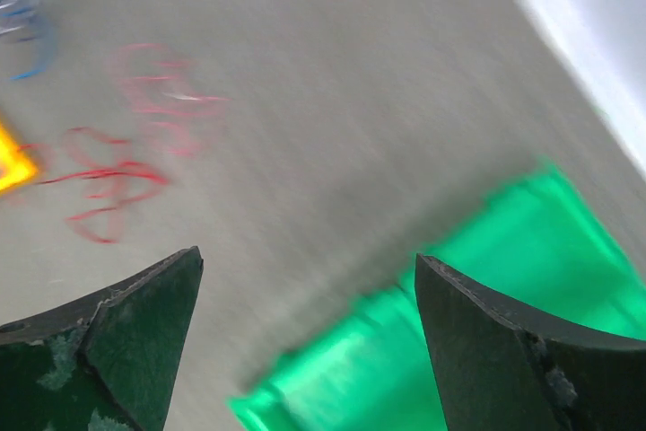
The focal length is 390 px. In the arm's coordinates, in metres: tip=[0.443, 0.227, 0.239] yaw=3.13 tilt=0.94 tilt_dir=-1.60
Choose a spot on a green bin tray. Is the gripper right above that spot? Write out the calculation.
Green bin tray: pixel (534, 247)
Where the gripper would land: (304, 248)
Offset right in the picture ≈ 0.220 m
Offset up in the picture ≈ 0.002 m
Picture right, in the arm's axes = (cos(yaw), sin(yaw)) = (cos(3.13), sin(3.13)) = (-1.000, 0.012)
Picture up, in the arm's axes = (-sin(yaw), cos(yaw)) = (-0.012, -1.000)
Move = offset right × picture right + offset up × picture up = 0.220 × (-1.000, 0.012) + 0.002 × (-0.012, -1.000) = (-0.220, 0.001) m
Target = tip + move = (0.443, 0.227) + (-0.220, 0.001) = (0.223, 0.228) m
Distance to move = √((-0.220)² + 0.001²) = 0.220 m
Lined up (within 0.02 m)? 0.220 ≥ 0.02, so no
